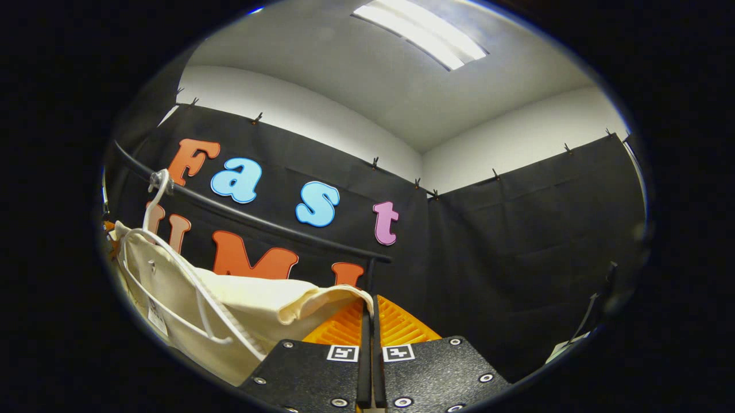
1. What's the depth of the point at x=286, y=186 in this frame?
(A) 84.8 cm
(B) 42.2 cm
(A)
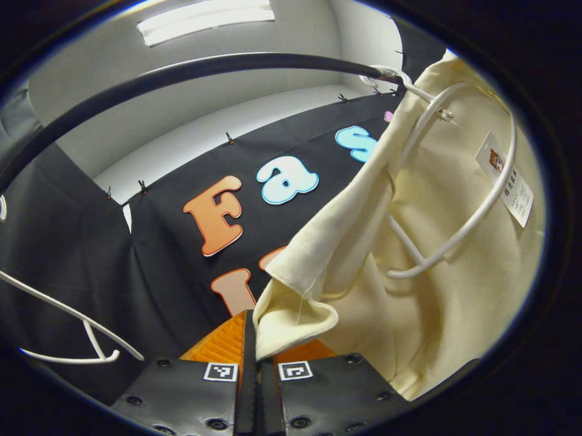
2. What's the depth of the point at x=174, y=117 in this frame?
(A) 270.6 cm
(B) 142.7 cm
(B)
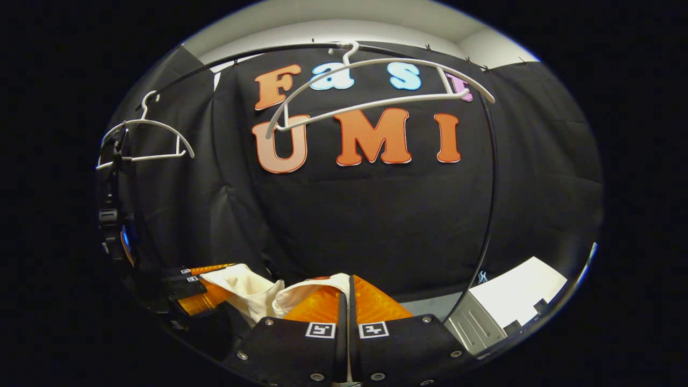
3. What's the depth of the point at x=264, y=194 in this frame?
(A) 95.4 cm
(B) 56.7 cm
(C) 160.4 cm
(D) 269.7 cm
(A)
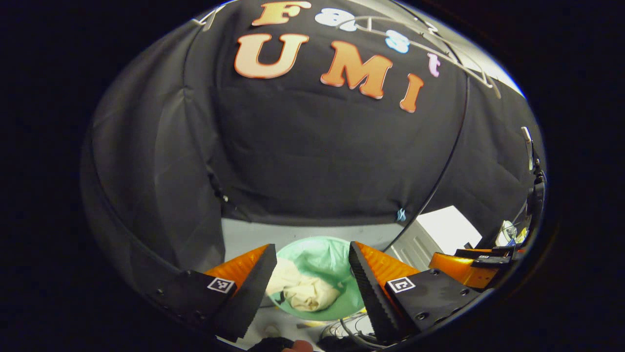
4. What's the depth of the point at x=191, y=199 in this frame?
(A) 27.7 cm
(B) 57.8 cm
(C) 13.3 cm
(B)
